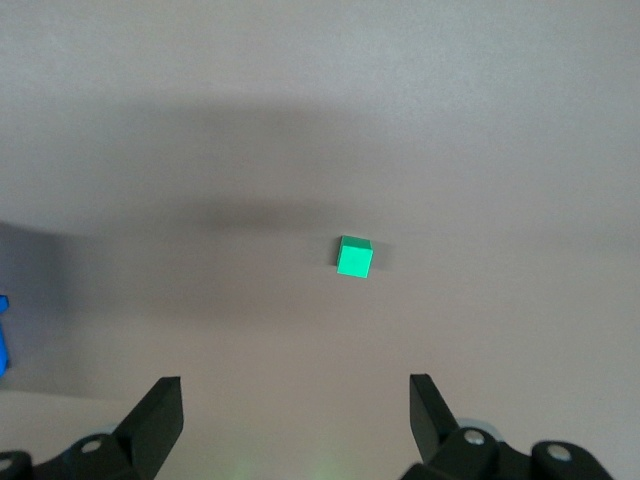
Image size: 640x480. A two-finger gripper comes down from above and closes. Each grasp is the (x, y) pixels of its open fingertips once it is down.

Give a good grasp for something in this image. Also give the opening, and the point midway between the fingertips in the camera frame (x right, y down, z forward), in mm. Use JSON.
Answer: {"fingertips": [[331, 249], [377, 256]], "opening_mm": 57, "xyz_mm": [38, 14, 471]}

